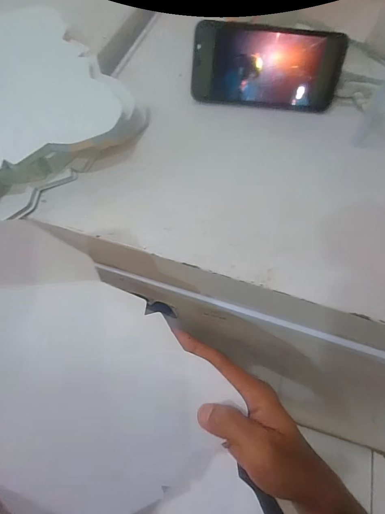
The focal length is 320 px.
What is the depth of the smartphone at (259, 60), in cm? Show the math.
Opposite edges: (192, 58), (341, 72)
True size across the view ≈ 17.3 cm
Apparent size = √((341 - 192)² + (72 - 58)²) = 150 px
Distance from the camera = focal length · true size / apparent size = 320 · 17.3 / 150 = 36.9 cm
